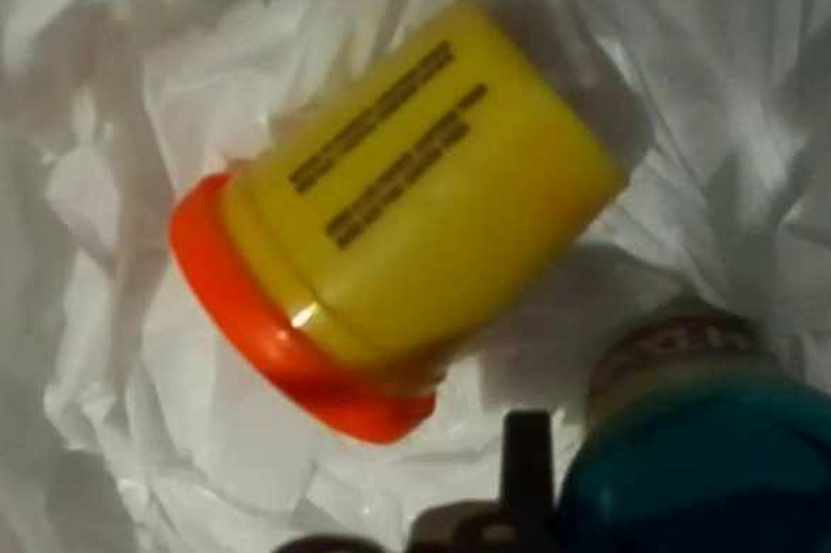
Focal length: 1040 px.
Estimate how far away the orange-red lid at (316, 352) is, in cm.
15.2
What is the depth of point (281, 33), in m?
0.153
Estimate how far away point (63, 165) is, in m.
0.155
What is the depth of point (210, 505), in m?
0.205
